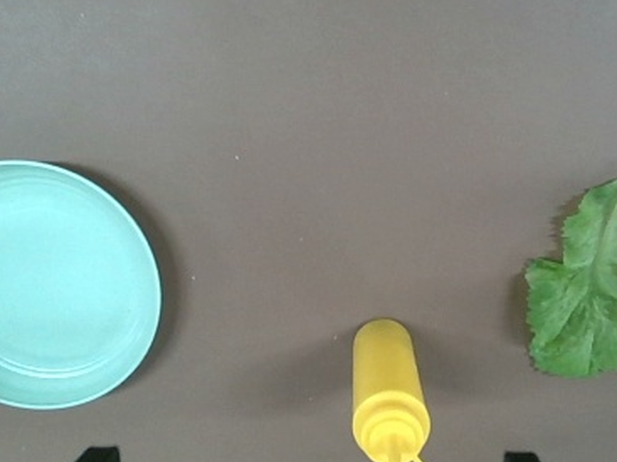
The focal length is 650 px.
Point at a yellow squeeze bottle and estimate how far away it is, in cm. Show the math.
Pixel: (390, 390)
Edge pixels: (357, 443), (429, 415)
Size in the image = sqrt((429 - 357)^2 + (443 - 415)^2) = 77 px
True size: about 4.7 cm
Distance = focal length * true size / size in the image = 650 * 4.7 / 77 = 39.7 cm
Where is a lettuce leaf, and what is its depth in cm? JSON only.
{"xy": [597, 286], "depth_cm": 50.9}
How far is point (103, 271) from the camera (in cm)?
50.9
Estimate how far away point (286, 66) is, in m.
0.481
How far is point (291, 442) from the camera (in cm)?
55.1
